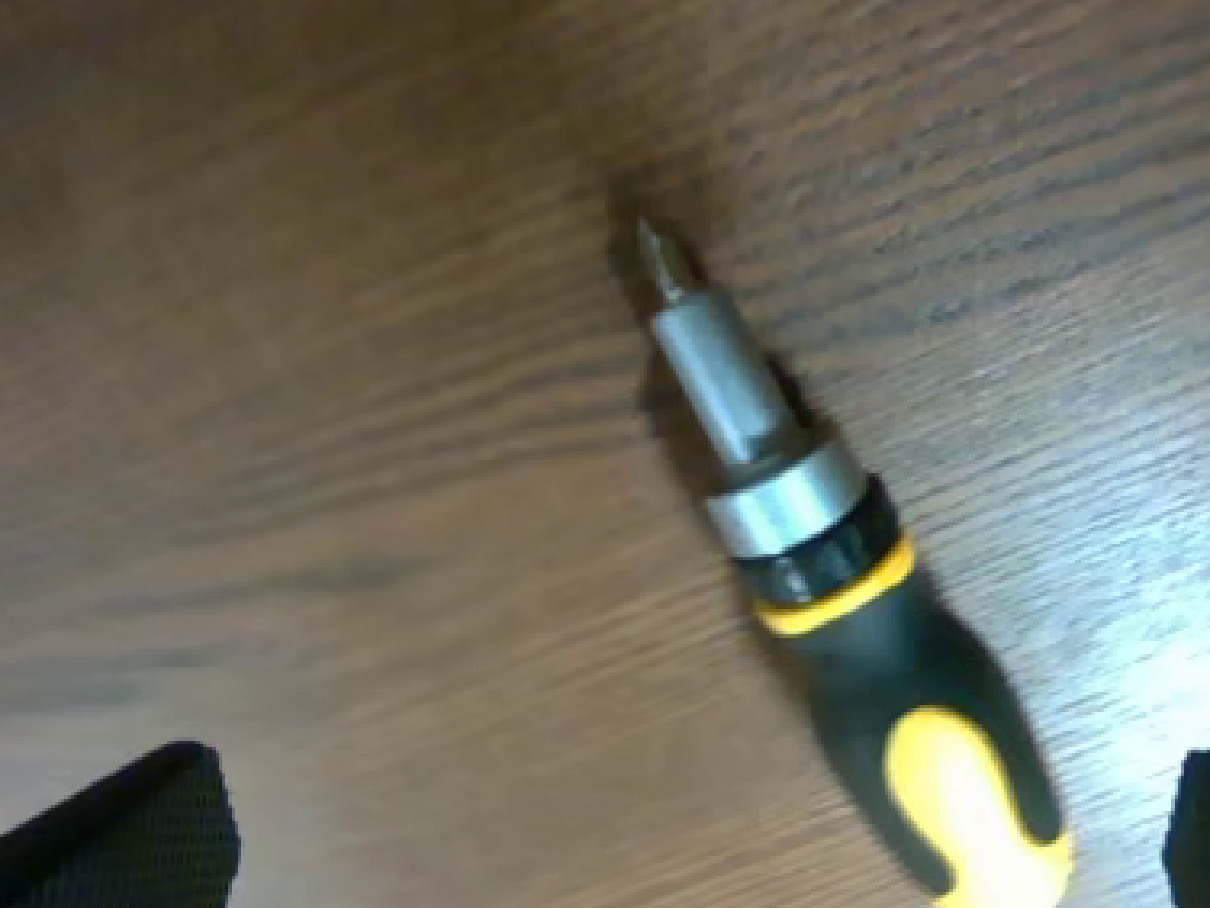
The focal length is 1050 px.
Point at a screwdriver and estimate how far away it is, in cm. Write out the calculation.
Position in the image: (912, 700)
Edge pixels: (758, 617), (903, 534)
Size in pixels = sqrt((903 - 758)^2 + (617 - 534)^2) = 167 px
Actual size: about 2.4 cm
Depth = focal length * actual size / size in pixels = 1050 * 2.4 / 167 = 15.1 cm
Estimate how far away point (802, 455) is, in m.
0.144
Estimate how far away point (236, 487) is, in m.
0.164
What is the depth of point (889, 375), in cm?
16.1
